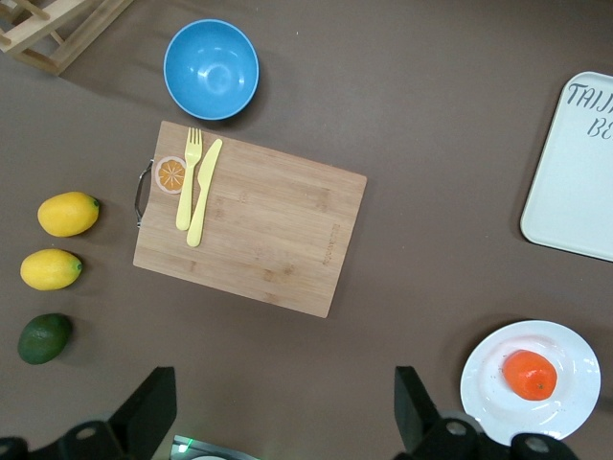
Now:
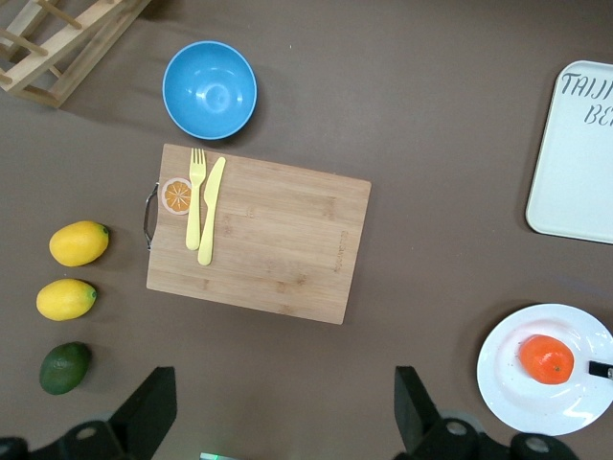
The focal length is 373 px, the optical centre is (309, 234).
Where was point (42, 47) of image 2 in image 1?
[44, 11]
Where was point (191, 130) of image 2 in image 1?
[189, 109]
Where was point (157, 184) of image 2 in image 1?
[152, 161]
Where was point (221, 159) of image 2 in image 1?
[218, 141]
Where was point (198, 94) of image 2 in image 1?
[200, 73]
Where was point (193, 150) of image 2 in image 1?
[191, 130]
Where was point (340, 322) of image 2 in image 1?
[324, 316]
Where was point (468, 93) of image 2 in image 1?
[473, 95]
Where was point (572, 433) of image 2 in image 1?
hidden
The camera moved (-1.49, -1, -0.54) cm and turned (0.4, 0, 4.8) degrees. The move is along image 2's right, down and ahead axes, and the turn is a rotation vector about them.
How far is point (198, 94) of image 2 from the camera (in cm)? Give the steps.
Match in image 1: (200, 73)
Lens distortion: small
Corrected for the turn = (200, 73) rotated by (-0.4, 0, -4.8) degrees = (187, 86)
Parallax in x = 187 - 198 = -11 px
Pixels from centre = 187 - 309 = -122 px
Depth = (focal length * move right - pixels from centre * move ahead) / parallax = (373 * (-1.49) - (-122) * (-0.54)) / (-11) = (-555.77 - 65.88) / (-11) = -621.65 / (-11) = 56.5 cm
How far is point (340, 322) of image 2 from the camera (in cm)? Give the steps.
Match in image 1: (324, 316)
Lens distortion: small
Corrected for the turn = (324, 316) rotated by (-0.4, 0, -4.8) degrees = (331, 317)
Parallax in x = 331 - 340 = -9 px, too small to triangulate
Depth by eye ≈ 61.1 cm
